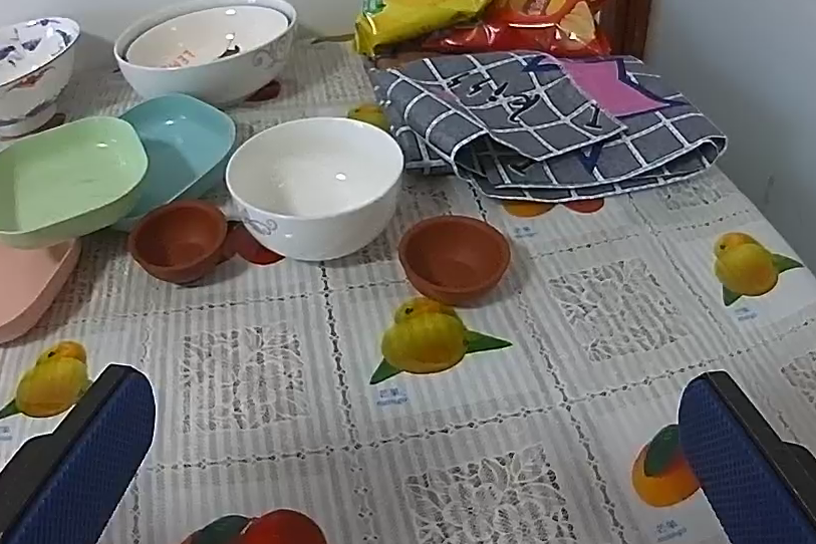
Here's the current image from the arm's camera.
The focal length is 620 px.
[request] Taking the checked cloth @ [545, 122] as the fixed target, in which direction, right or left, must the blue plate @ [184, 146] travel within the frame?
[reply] Right
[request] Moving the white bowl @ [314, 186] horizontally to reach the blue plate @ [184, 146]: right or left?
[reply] Left
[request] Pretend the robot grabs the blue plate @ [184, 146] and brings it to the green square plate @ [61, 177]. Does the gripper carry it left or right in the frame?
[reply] Left
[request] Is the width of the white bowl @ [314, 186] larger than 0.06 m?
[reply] Yes
